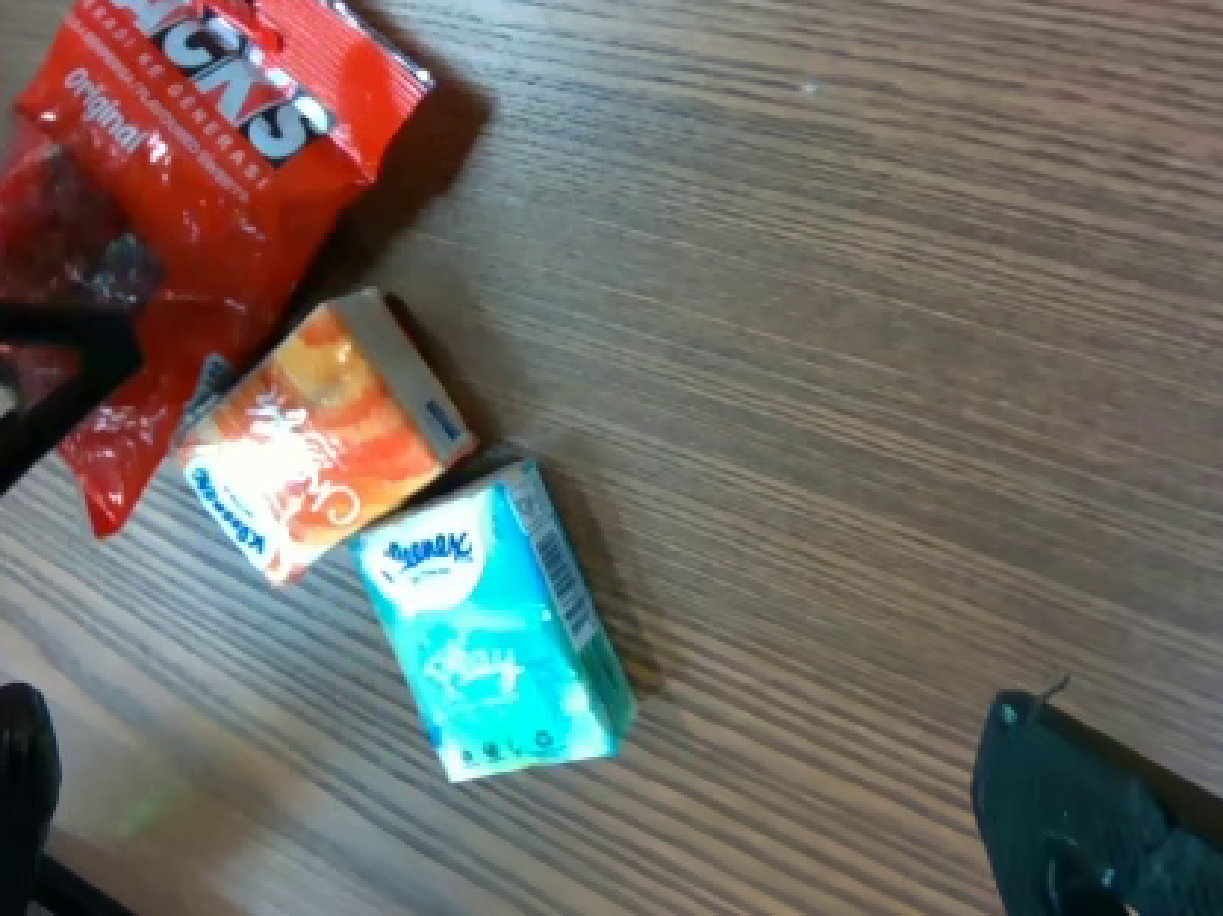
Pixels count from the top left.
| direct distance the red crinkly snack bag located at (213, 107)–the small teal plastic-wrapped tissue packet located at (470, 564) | 13.2 cm. |
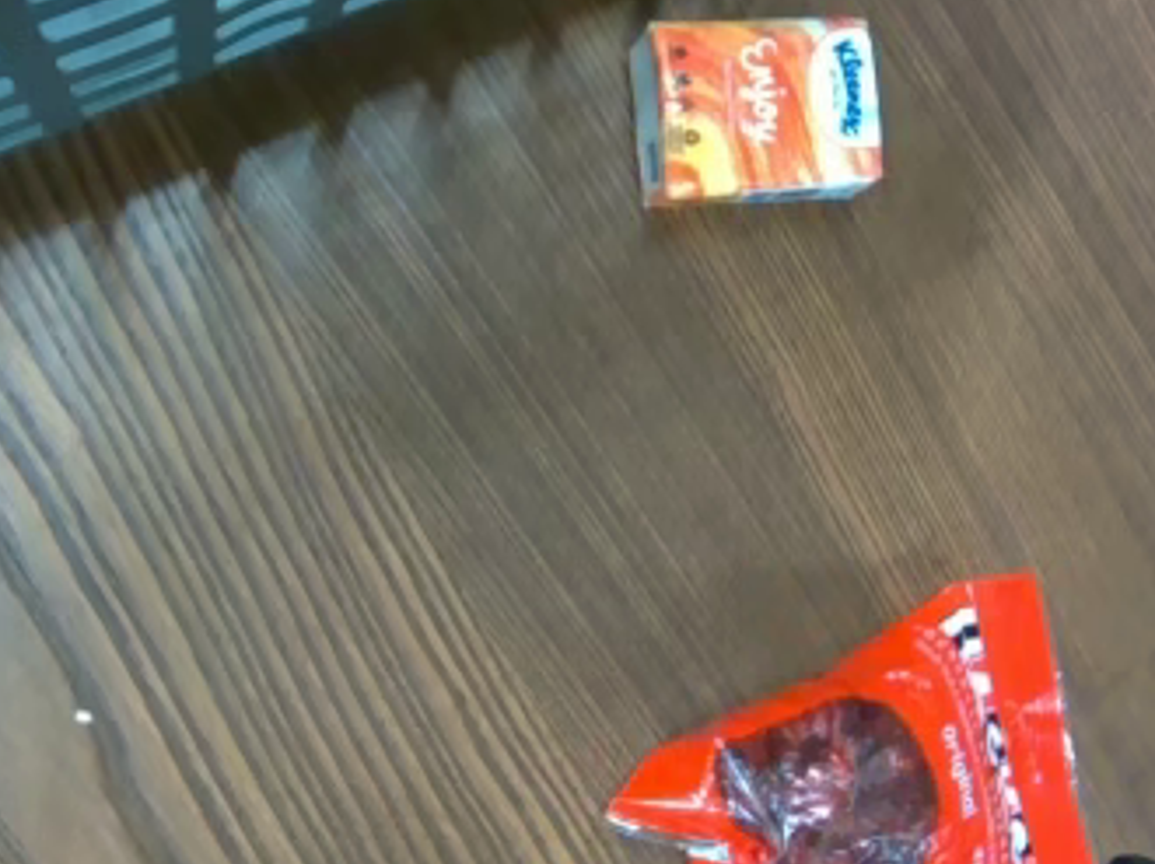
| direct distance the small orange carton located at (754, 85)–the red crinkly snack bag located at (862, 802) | 22.0 cm. |
